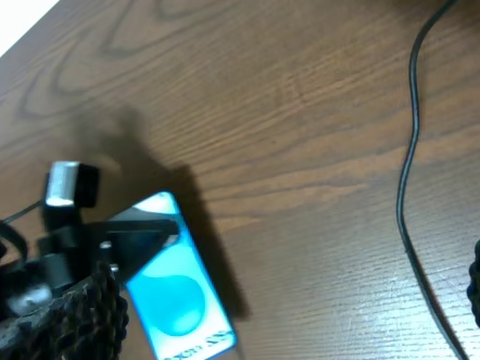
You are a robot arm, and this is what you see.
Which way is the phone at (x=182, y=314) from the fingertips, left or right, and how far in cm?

left 9.6

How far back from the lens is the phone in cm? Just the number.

32.8

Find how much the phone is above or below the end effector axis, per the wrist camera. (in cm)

down 19.4

